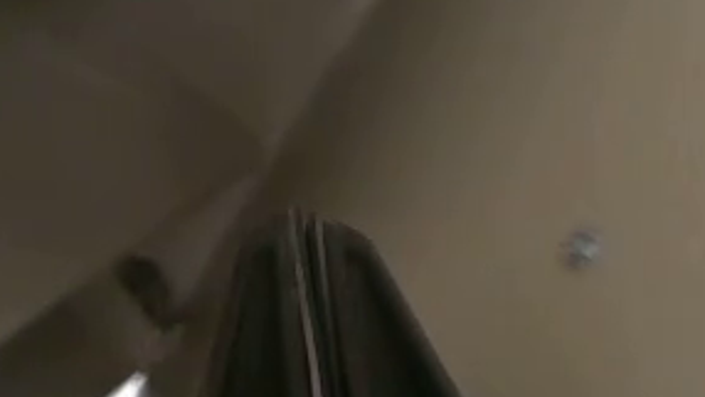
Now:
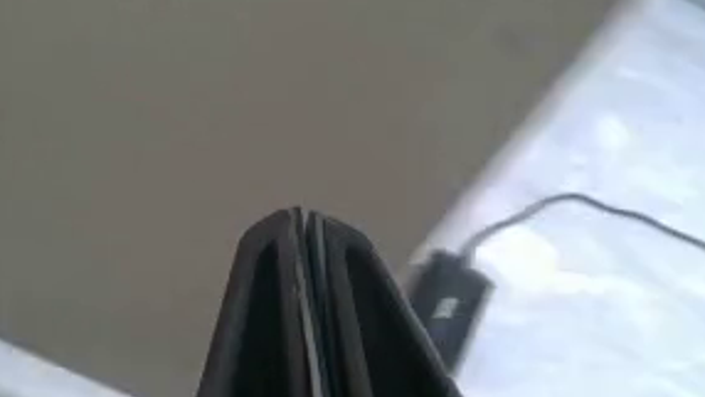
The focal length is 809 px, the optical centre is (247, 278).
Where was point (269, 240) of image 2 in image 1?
on the gripper
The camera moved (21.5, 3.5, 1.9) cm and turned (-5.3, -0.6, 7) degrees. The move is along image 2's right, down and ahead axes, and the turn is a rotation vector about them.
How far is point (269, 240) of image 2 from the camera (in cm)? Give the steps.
In image 1: it moves with the camera, so can't triangulate
Depth by eye ≈ 12.2 cm
